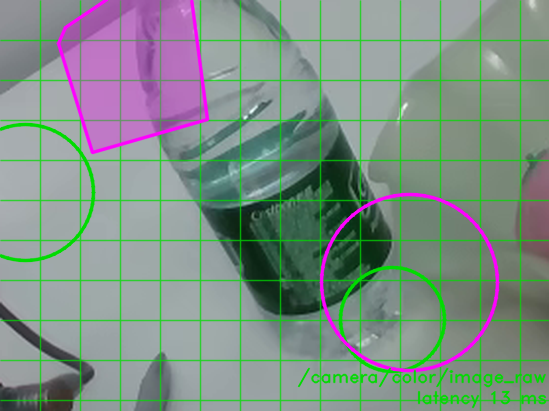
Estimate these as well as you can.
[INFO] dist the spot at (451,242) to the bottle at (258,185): 2.9 inches.
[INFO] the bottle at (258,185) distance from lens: 16.0 inches.
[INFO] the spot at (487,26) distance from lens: 19.4 inches.
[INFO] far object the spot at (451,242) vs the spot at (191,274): The spot at (191,274).
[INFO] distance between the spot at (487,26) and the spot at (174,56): 6.2 inches.
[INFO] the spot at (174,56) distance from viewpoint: 15.5 inches.
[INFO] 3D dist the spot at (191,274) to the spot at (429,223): 6.0 inches.
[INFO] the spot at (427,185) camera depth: 17.7 inches.
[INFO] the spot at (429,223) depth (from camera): 16.8 inches.
